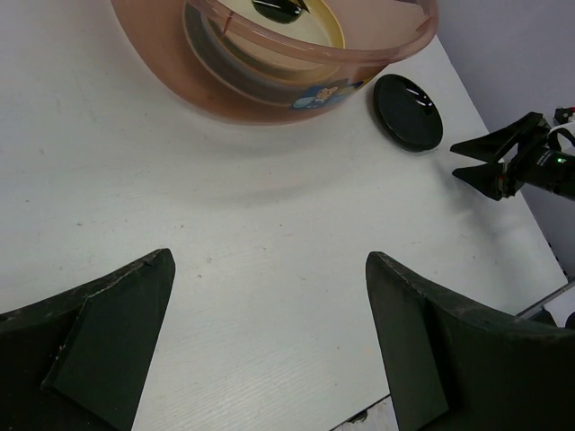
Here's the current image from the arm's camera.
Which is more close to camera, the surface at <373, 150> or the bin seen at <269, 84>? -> the bin seen at <269, 84>
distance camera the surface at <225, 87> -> 0.432 m
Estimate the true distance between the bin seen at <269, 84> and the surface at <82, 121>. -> 0.201 m
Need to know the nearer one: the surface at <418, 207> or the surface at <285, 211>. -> the surface at <285, 211>
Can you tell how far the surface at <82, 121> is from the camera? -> 0.362 m
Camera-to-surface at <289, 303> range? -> 0.392 m
